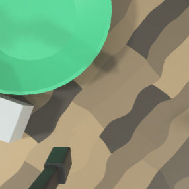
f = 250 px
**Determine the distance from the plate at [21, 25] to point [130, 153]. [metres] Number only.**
0.157

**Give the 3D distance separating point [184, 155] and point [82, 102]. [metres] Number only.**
0.109

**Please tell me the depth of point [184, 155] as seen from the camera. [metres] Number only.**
0.226

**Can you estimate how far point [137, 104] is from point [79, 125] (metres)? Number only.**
0.058

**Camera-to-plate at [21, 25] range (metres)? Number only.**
0.240

